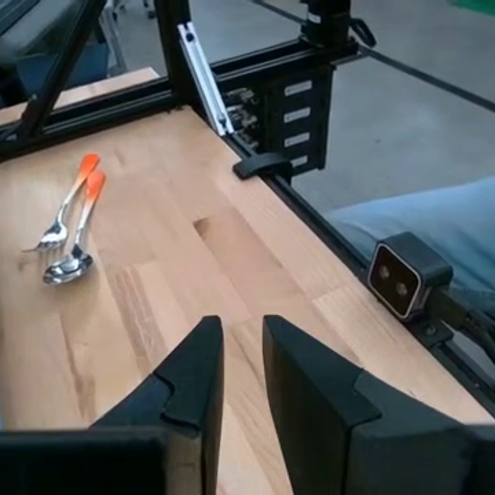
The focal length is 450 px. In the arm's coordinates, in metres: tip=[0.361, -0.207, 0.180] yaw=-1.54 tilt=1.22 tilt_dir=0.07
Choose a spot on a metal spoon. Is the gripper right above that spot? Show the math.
Metal spoon: pixel (69, 268)
Where the gripper would land: below the picture
Gap right in the picture: about -0.139 m
Gap up in the picture: about 0.218 m
Picture right, in the arm's axes = (cos(yaw), sin(yaw)) = (cos(-1.54), sin(-1.54)) = (0.031, -1.000)
Picture up, in the arm's axes = (-sin(yaw), cos(yaw)) = (1.000, 0.031)
Move = gap right * picture right + gap up * picture up = -0.139 * (0.031, -1.000) + 0.218 * (1.000, 0.031) = (0.214, 0.146) m
Target = tip + move = (0.361, -0.207) + (0.214, 0.146) = (0.575, -0.061) m
Length of the move = sqrt(0.214^2 + 0.146^2) = 0.259 m
Lined up (within 0.02 m)? 0.259 >= 0.02, so no
